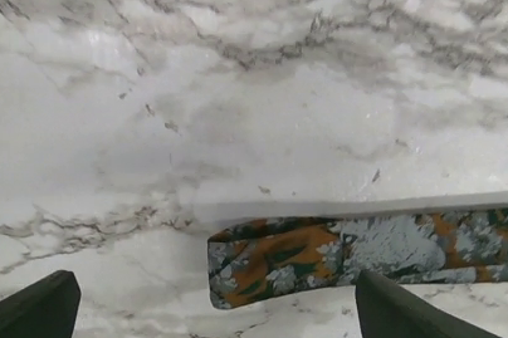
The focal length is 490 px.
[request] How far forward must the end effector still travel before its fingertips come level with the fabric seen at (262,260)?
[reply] 1.9 inches
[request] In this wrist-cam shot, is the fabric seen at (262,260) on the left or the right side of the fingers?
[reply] right
